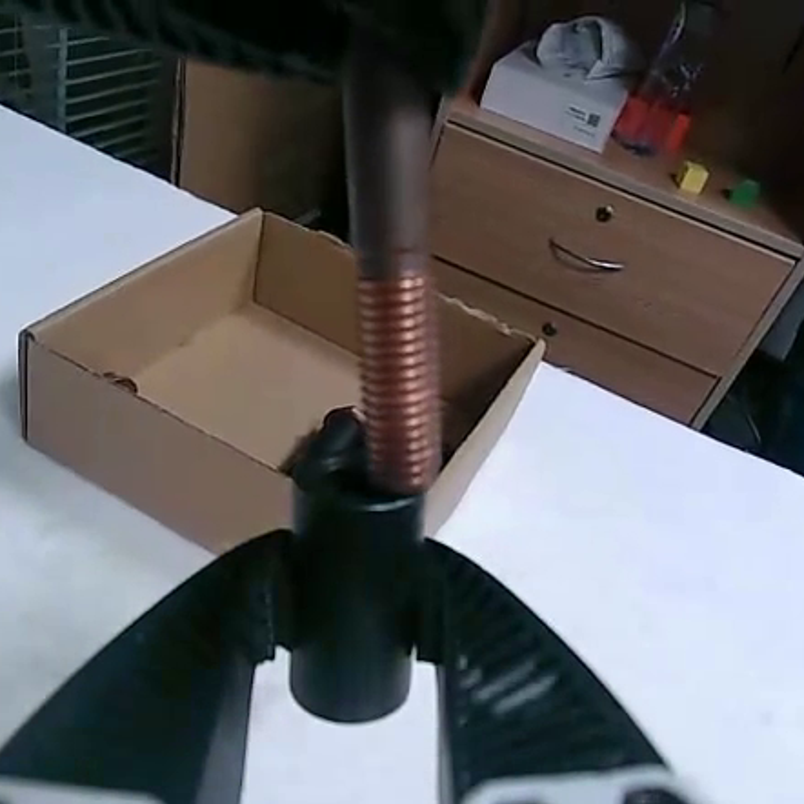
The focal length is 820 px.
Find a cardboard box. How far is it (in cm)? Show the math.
Position in the image: (561, 104)
Opposite edges: (492, 74), (615, 117)
Span in the image = √((615 - 492)² + (117 - 74)²) = 130 px
Physical span ≈ 19.0 cm
Distance = focal length · physical span / span in the image = 820 · 19.0 / 130 = 119.8 cm
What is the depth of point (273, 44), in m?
0.10
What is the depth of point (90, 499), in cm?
29.6
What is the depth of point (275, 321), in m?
0.42
